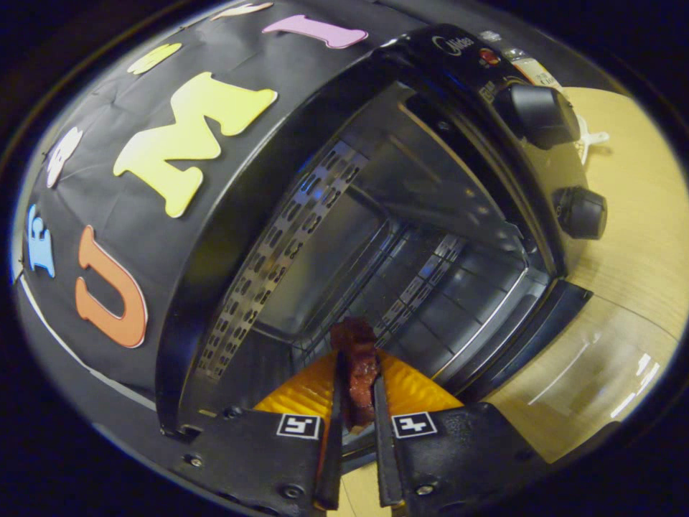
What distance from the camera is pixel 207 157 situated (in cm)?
36.7

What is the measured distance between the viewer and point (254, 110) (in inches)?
14.28

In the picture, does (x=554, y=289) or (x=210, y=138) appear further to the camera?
(x=210, y=138)

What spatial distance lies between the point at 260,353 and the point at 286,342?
0.05m

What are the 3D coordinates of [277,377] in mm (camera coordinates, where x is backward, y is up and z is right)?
(-223, -154, -79)

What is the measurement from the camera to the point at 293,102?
375 mm

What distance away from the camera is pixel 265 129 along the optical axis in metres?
0.38

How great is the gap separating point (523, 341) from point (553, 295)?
1.52 inches

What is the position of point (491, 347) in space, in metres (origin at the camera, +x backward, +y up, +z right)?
(-0.112, -0.064, 0.091)

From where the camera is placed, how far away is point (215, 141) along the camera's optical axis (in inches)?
14.27

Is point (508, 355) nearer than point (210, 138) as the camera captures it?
Yes

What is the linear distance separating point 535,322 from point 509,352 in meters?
0.03

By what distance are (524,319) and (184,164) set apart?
1.911ft

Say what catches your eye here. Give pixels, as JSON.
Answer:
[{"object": "food", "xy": [359, 366]}, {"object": "oven", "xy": [351, 237]}]

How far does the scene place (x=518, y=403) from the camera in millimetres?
89

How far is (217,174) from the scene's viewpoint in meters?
0.38

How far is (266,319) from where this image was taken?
11.52 inches
